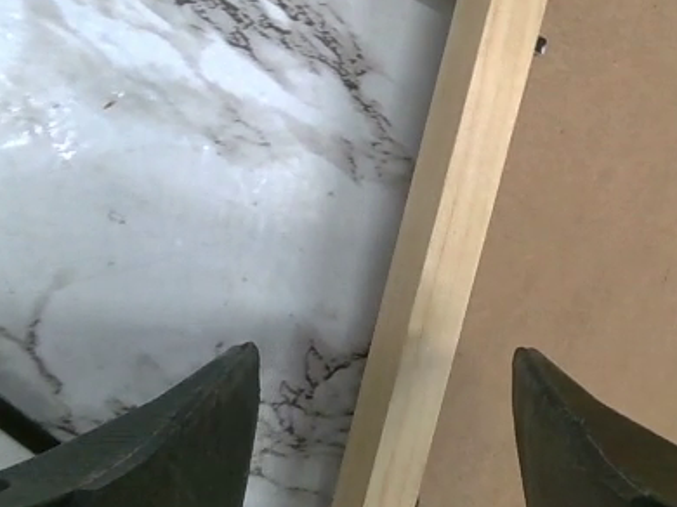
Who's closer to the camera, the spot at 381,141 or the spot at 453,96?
The spot at 453,96.

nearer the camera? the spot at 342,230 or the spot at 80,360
The spot at 80,360.

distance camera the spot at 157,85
Around 6.4 inches.

